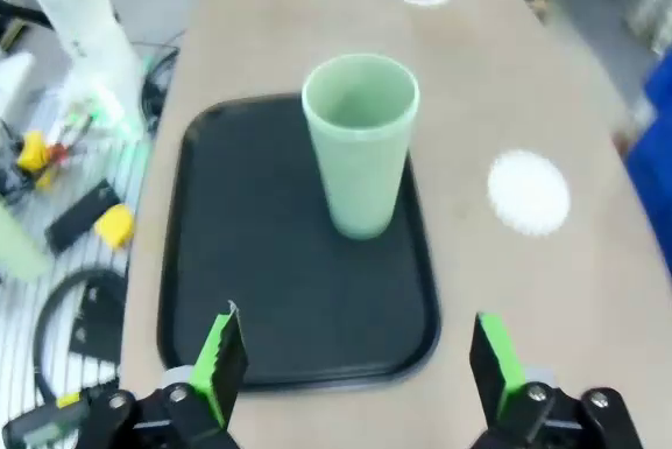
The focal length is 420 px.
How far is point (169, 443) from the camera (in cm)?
8.8
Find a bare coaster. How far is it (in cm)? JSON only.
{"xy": [530, 191], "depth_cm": 44.7}
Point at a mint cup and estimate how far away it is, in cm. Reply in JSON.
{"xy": [361, 142], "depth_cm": 28.6}
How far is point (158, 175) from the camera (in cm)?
46.6
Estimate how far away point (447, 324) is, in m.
0.375
